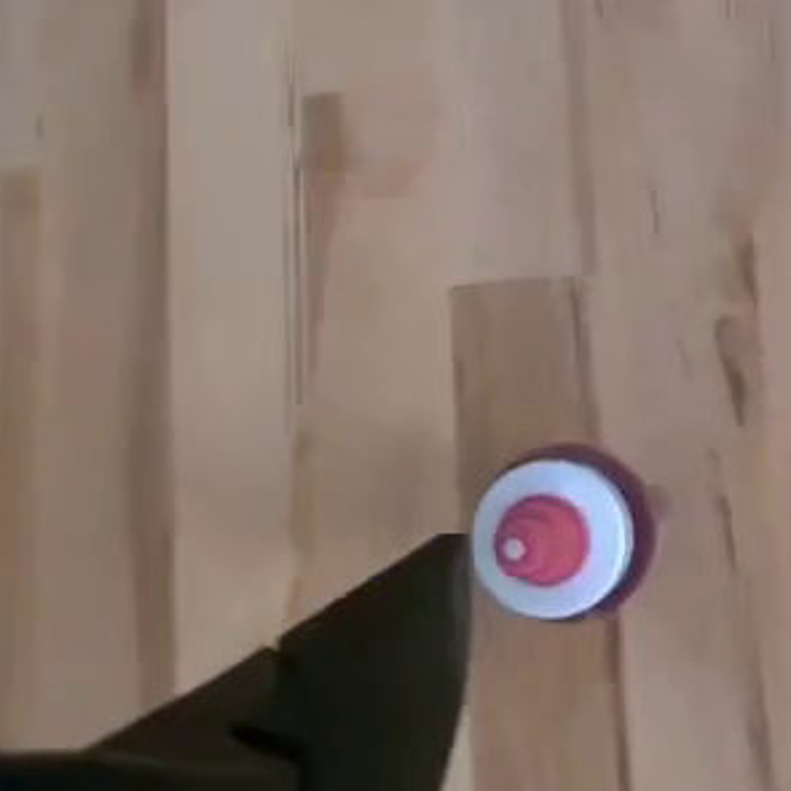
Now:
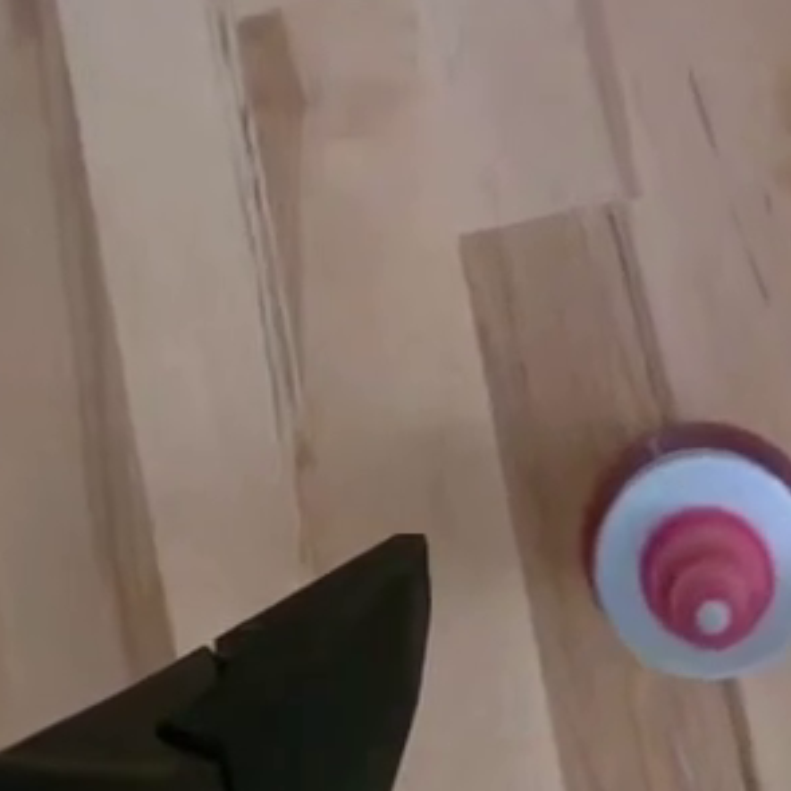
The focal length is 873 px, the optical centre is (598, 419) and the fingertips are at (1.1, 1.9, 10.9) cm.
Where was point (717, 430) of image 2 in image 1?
[633, 468]
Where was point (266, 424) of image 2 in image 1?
[277, 417]
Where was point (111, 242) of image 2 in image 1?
[178, 257]
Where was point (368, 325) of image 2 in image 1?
[369, 347]
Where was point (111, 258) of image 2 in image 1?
[176, 269]
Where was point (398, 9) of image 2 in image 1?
[428, 102]
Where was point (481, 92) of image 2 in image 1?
[484, 176]
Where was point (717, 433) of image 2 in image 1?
[632, 470]
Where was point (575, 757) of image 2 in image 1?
[482, 722]
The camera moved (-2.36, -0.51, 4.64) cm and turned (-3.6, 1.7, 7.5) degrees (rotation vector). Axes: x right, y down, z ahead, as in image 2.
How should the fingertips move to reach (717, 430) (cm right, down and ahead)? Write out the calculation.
Match in image 1: (633, 468)
Lens distortion: small
Without the rotation = (633, 468) rotated by (3.6, -1.7, -7.5) degrees = (610, 410)
Disparity in x = 610 − 717 = -107 px
Pixels from centre = 610 − 598 = 12 px
Depth = (focal length × move right − pixels from centre × move ahead) / disparity = (873 × (-2.36) − 12 × 4.64) / (-107) = (-2060.28 − 55.68) / (-107) = -2115.96 / (-107) = 19.8 cm
Right of the camera = (x − centre x) × depth / focal length = (717 − 598) × 19.8 / 873 = 2.7 cm
Down from the camera = (y − centre y) × depth / focal length = (430 − 419) × 19.8 / 873 = 0.2 cm
From the fingertips = (right, down, depth) − fingertips = (2.7, 0.2, 19.8) − (1.1, 1.9, 10.9) = (1.6, -1.7, 8.9) cm
Between the fingers? no
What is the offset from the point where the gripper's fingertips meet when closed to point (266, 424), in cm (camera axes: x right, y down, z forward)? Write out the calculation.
Match in image 1: (277, 417)
Lens distortion: small
Without the rotation = (277, 417) rotated by (3.6, -1.7, -7.5) degrees = (246, 406)
Disparity in x = 246 − 266 = -20 px
Pixels from centre = 246 − 598 = -352 px
Depth = (focal length × move right − pixels from centre × move ahead) / disparity = (873 × (-2.36) − (-352) × 4.64) / (-20) = (-2060.28 − (-1633.28)) / (-20) = -427 / (-20) = 21.4 cm
Right of the camera = (x − centre x) × depth / focal length = (266 − 598) × 21.4 / 873 = -8.1 cm
Down from the camera = (y − centre y) × depth / focal length = (424 − 419) × 21.4 / 873 = 0.1 cm
From the fingertips = (right, down, depth) − fingertips = (-8.1, 0.1, 21.4) − (1.1, 1.9, 10.9) = (-9.2, -1.8, 10.5) cm
Between the fingers? no
